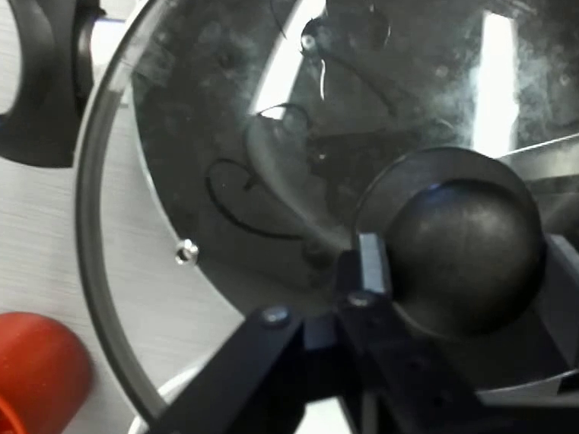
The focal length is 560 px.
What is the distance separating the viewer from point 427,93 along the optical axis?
19.7cm

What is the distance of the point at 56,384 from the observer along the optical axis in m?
0.33

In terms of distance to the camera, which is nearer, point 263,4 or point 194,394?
point 194,394

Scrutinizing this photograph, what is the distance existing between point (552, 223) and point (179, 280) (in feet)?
0.73

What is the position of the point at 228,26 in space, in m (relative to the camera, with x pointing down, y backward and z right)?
(-0.066, -0.198, -0.021)

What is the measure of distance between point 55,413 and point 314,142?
0.23 meters

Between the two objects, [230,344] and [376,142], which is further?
[376,142]

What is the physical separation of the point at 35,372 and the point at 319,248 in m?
0.20

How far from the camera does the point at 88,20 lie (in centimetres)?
21.8

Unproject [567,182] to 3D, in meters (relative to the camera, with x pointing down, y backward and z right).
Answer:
(-0.013, -0.200, 0.105)

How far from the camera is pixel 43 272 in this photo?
13.95 inches

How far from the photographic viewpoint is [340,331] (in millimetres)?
121

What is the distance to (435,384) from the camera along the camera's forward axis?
90 mm

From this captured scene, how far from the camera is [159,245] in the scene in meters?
0.34

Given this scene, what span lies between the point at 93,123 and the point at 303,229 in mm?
82

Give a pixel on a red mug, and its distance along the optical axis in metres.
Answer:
[14, 367], 0.312 metres

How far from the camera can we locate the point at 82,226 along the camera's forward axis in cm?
20.9

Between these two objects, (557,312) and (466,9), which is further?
(466,9)
